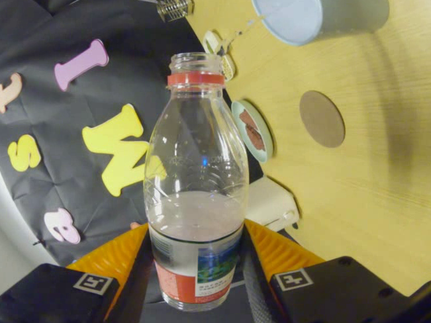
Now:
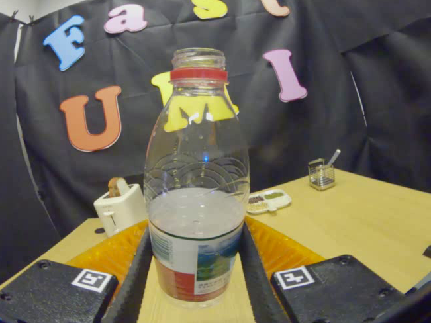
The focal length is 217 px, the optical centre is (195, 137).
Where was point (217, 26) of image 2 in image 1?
hidden
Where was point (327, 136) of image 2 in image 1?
hidden
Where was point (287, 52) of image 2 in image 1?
hidden
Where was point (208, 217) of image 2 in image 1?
moved
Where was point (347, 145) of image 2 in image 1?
hidden
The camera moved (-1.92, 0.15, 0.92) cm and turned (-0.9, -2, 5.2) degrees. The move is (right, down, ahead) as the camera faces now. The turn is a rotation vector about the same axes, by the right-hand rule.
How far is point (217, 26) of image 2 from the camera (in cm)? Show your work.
Match in image 1: hidden, so can't triangulate
Depth ≈ 75.9 cm
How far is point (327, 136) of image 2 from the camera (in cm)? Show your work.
Match in image 1: hidden, so can't triangulate
Depth ≈ 76.7 cm
